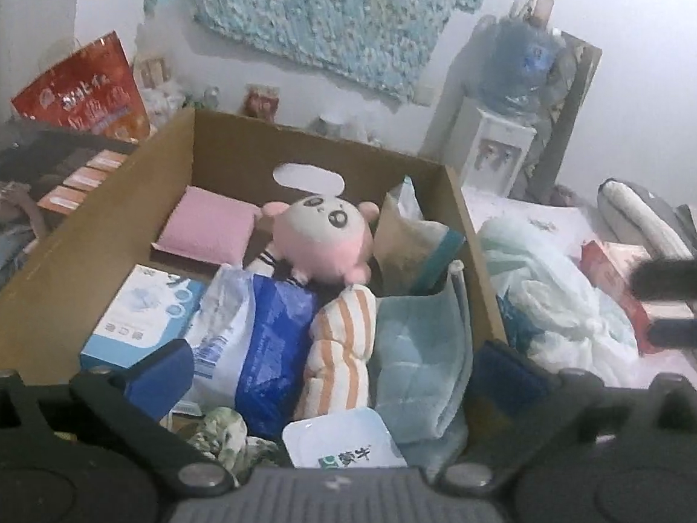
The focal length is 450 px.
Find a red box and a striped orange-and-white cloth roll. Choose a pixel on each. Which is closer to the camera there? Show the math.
Red box: pixel (616, 273), depth ≈ 52.1 cm
Striped orange-and-white cloth roll: pixel (341, 352), depth ≈ 31.4 cm
Compare the depths: 31.4 < 52.1
Closer to the camera: striped orange-and-white cloth roll
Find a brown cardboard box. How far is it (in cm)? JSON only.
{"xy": [28, 273], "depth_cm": 21.6}
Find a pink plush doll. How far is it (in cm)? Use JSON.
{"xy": [320, 237], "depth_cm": 40.5}
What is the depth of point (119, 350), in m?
0.299
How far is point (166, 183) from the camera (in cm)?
42.3
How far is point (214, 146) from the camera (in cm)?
48.0
